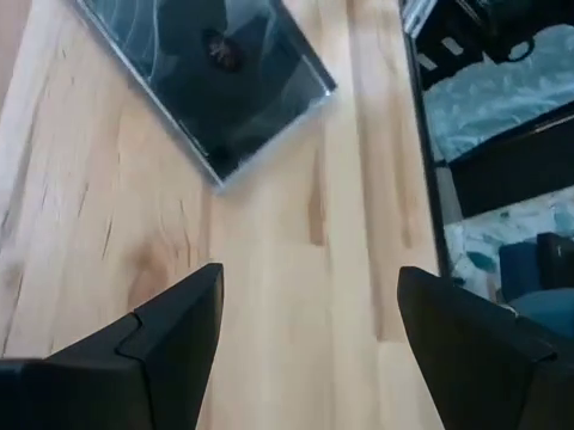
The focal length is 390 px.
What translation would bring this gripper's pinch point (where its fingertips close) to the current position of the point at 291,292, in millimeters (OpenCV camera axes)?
(-7, 24, 109)

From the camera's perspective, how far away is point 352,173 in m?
0.29

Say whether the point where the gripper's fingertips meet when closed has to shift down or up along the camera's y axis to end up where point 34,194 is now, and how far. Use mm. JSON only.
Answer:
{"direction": "up", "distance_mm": 28}

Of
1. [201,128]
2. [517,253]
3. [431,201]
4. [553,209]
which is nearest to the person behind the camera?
[201,128]

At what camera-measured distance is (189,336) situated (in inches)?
2.97

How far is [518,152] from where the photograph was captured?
2022mm

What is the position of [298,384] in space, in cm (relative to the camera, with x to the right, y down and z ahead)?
(0.6, 9.0, 20.5)

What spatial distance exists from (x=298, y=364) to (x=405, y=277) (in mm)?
126

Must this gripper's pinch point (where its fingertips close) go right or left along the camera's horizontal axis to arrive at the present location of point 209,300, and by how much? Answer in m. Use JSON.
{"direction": "left", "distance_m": 0.027}

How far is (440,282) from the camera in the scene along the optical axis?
0.09m

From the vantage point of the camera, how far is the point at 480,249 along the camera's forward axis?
80.40 inches

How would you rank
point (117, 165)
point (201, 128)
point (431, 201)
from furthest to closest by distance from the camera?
1. point (431, 201)
2. point (201, 128)
3. point (117, 165)

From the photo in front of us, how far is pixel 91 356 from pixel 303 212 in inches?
7.48

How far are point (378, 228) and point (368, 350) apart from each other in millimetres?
89

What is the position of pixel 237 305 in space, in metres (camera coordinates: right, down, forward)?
(-0.025, 0.045, 0.194)

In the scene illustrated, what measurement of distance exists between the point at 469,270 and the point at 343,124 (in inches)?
78.94

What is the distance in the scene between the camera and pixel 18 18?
161 millimetres

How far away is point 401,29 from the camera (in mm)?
415

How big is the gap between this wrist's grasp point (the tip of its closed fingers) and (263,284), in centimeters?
10.2

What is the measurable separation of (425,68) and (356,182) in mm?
418

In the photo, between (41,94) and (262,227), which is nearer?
(41,94)

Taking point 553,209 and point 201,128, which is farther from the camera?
point 553,209

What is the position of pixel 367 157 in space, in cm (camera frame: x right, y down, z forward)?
(6.3, -4.6, 30.6)

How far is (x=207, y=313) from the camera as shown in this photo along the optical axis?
87 millimetres

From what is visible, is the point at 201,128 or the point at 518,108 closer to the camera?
the point at 201,128

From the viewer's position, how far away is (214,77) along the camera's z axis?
222mm

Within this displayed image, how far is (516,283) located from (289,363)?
1.40 meters
